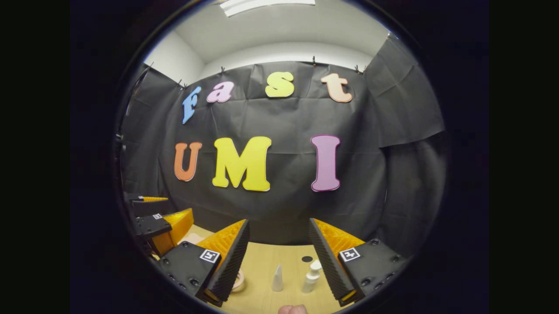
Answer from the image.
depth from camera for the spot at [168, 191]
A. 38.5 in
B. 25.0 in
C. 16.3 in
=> A
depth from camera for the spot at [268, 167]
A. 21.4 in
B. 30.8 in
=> B
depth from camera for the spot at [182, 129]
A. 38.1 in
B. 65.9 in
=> A
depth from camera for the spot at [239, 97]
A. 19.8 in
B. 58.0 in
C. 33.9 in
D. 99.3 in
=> C
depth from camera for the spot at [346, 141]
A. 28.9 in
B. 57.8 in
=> A
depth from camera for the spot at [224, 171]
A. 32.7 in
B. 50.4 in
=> A
